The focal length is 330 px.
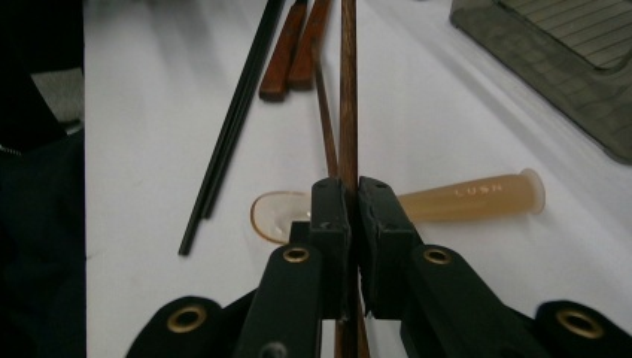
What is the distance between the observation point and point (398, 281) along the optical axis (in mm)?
68

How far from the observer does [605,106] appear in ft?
0.499

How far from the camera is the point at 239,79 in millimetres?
221

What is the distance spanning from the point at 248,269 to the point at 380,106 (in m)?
0.119

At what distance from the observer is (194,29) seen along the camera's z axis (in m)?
0.265

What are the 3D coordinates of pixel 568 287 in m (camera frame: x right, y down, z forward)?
(0.103, 0.044, 0.131)

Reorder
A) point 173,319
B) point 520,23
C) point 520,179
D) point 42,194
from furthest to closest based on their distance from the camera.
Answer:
point 42,194, point 520,23, point 520,179, point 173,319

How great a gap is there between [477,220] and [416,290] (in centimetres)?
10.7

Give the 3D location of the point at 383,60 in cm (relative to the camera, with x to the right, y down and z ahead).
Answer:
(4.6, -8.0, 21.7)

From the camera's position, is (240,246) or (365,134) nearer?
(240,246)

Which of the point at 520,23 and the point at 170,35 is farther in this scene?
the point at 170,35

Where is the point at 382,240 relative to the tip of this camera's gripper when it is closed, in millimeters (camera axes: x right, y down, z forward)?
(5, 6, -45)

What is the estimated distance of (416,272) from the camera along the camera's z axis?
62mm

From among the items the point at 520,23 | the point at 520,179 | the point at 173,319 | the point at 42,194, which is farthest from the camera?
the point at 42,194

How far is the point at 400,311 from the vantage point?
0.227 feet

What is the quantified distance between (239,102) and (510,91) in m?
0.165

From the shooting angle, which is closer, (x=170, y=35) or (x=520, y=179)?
(x=520, y=179)

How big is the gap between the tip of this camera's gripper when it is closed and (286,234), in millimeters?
52

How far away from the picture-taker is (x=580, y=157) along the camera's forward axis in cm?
16.1

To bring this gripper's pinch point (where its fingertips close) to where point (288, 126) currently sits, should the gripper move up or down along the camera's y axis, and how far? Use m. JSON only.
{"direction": "up", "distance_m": 0.039}

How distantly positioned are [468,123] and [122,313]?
20.0cm

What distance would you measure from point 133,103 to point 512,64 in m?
0.246

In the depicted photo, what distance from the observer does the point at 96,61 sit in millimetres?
256

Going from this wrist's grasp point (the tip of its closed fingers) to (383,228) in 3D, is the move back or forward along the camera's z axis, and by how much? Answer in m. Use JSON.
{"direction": "back", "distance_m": 0.044}

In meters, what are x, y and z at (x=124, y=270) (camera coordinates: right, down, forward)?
(-0.094, 0.045, 0.158)

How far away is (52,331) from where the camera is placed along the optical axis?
0.716ft
